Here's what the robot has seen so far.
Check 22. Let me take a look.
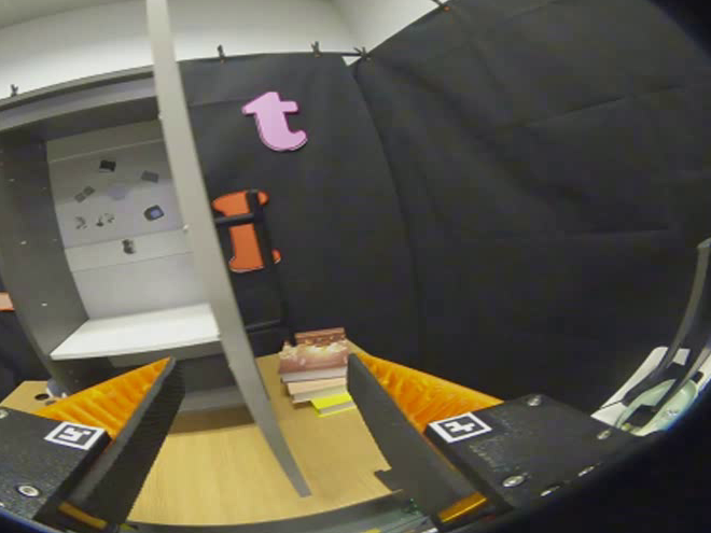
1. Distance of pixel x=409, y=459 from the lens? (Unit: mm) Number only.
87
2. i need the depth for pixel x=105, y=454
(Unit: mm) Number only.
62
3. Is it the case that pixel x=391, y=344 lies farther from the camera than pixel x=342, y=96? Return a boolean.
True
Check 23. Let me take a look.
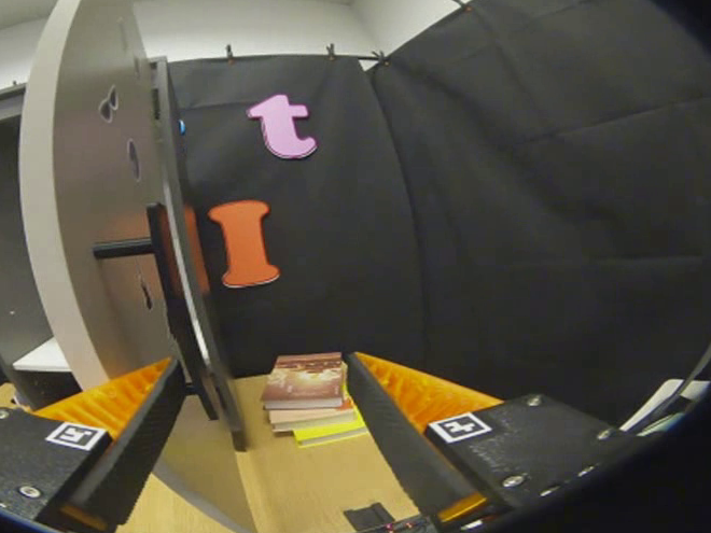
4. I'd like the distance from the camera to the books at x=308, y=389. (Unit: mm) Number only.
725
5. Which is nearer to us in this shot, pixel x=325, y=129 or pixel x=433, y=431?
pixel x=433, y=431
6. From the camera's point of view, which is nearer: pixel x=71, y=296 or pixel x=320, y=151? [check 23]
pixel x=71, y=296
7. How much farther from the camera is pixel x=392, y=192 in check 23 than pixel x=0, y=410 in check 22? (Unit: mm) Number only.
930
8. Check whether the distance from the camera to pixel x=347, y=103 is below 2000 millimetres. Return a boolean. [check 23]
True
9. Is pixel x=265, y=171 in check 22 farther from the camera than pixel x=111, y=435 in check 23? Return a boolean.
True
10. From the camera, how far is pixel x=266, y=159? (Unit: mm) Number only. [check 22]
944
